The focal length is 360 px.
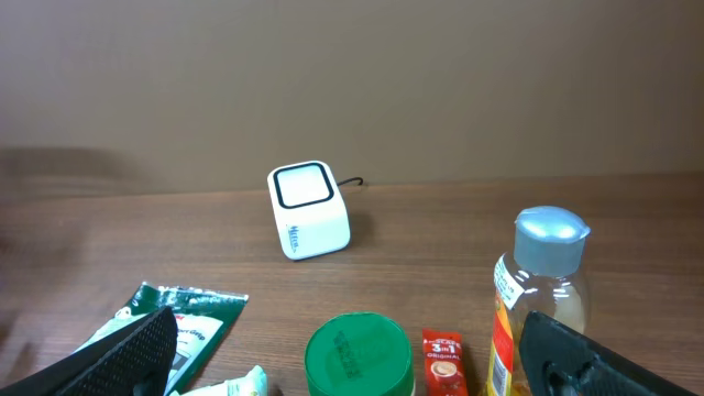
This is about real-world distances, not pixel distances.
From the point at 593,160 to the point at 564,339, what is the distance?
599 mm

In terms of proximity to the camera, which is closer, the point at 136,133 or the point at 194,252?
the point at 194,252

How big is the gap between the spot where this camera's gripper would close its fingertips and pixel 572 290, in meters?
0.141

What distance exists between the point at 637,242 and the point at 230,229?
535mm

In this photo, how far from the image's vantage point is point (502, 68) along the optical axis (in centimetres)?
52.5

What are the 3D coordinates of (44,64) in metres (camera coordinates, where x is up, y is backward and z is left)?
(0.241, -0.639, 0.550)

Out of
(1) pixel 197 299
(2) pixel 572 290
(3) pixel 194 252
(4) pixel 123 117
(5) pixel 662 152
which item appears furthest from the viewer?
(4) pixel 123 117

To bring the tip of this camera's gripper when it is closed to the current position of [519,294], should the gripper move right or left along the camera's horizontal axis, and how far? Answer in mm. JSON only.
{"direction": "right", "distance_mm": 89}

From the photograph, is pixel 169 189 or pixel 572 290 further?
pixel 169 189

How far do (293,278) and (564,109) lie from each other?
1.539 ft

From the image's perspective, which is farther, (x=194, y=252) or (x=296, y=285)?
(x=194, y=252)

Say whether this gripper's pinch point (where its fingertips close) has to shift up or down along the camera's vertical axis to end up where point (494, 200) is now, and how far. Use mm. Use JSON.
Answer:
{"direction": "up", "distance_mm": 30}

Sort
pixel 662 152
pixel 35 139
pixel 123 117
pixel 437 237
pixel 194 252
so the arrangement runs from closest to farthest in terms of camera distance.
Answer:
pixel 437 237
pixel 194 252
pixel 662 152
pixel 123 117
pixel 35 139

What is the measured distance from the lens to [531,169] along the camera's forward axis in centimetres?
58.2

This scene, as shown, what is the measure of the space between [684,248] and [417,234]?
0.291 meters

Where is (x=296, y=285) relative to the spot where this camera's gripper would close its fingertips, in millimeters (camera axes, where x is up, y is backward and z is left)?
(-66, -314, 59)

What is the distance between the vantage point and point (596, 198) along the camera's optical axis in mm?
505

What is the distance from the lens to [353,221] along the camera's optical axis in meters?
0.525

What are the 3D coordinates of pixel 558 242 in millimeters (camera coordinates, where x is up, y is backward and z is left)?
(-22, -168, -100)

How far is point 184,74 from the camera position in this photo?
1.996ft

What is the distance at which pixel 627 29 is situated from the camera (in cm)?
47.9

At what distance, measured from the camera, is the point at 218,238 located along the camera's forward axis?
20.81 inches

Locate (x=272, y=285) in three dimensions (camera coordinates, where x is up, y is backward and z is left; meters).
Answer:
(-0.103, -0.414, 0.089)

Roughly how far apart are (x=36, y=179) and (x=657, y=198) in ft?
3.716

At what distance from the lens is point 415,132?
0.588m

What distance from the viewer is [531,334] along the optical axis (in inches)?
3.53

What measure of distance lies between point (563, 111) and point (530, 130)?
0.170ft
